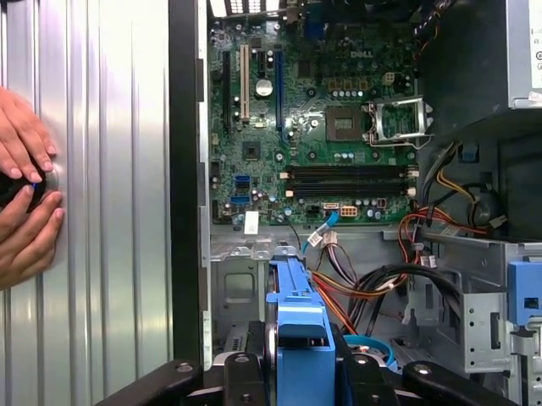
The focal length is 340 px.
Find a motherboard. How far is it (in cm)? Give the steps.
Position in the image: (294, 156)
Endpoints: (312, 35), (312, 223)
Size in pixels = 223 − 35 = 188 px
Physical size ≈ 22.5 cm
Distance = focal length × physical size ÷ size in pixels = 340 × 22.5 ÷ 188 = 40.7 cm
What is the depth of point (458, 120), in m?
0.33
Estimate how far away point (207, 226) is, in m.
0.24
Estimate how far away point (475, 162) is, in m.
0.41
